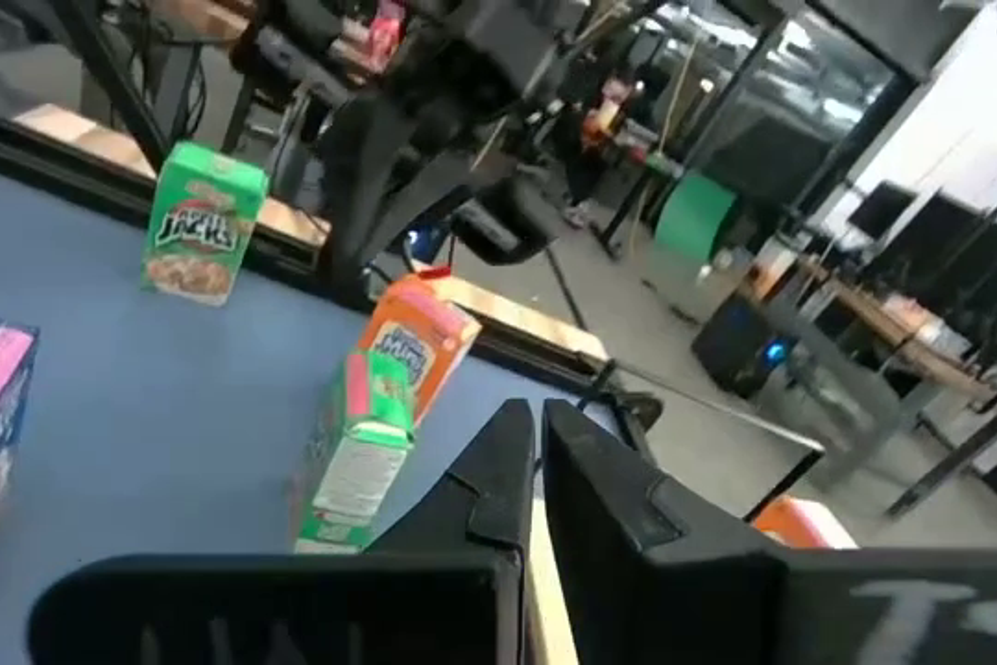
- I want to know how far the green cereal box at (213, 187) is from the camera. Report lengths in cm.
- 49.2 centimeters
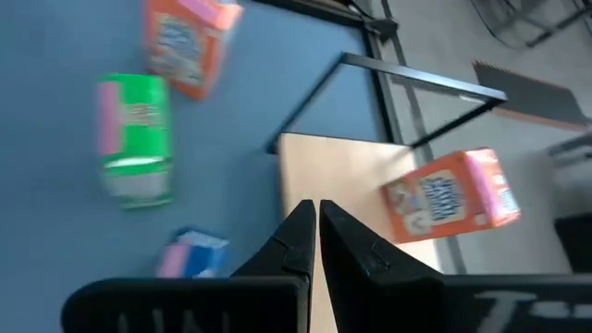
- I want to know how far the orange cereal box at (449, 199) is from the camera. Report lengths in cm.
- 29.0 centimeters
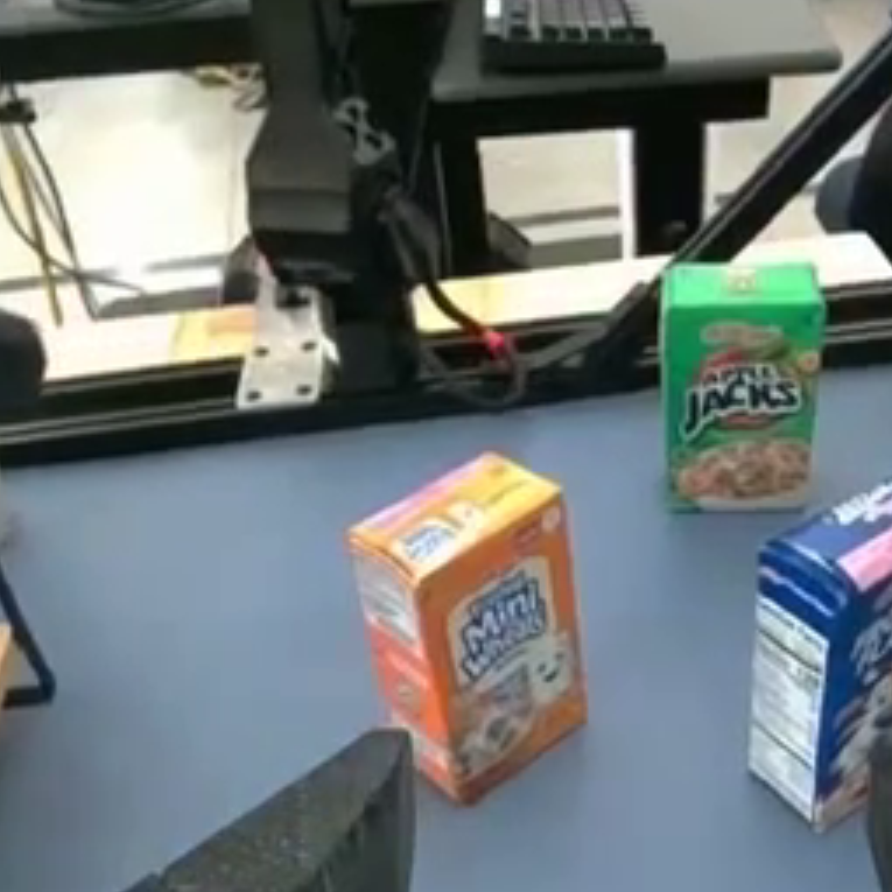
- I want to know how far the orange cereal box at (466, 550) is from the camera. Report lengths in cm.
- 39.5 centimeters
